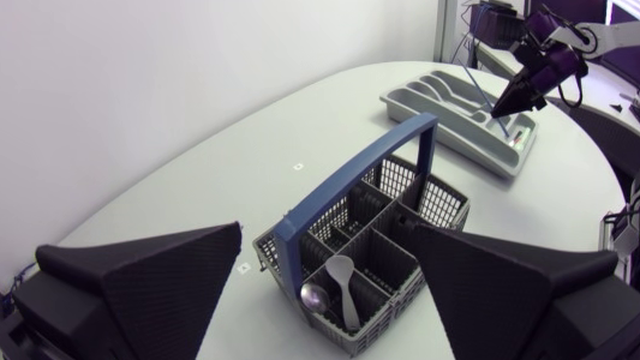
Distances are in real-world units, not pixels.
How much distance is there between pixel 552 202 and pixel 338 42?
778 millimetres

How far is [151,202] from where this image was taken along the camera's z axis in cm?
50.5

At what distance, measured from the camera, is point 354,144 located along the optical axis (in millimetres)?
579

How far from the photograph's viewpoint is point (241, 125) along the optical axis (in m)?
0.679

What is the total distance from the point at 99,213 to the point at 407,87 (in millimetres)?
830

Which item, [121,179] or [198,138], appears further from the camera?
[198,138]

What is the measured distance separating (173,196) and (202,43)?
1.150 feet

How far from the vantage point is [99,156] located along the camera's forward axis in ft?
1.524

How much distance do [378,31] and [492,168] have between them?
73.1 cm

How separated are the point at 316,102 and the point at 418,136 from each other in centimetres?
29.6

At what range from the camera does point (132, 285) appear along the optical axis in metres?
0.047

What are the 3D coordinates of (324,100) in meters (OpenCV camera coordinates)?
(0.013, -0.221, 0.731)

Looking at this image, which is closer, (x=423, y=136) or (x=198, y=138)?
(x=423, y=136)

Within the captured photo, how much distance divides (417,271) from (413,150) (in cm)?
35.5

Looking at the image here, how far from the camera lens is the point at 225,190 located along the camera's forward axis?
513 millimetres

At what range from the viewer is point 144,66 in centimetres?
46.0

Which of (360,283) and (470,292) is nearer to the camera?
(470,292)

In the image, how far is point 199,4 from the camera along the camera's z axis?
0.472 metres

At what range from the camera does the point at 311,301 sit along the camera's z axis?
23.0 cm

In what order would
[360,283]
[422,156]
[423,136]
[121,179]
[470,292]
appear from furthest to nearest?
[121,179] → [422,156] → [423,136] → [360,283] → [470,292]

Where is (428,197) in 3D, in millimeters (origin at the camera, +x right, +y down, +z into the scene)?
(149, 25, 355)

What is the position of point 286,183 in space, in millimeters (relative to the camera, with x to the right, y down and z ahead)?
(-64, 6, 513)

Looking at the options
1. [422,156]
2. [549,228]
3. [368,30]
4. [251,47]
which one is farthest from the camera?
[368,30]
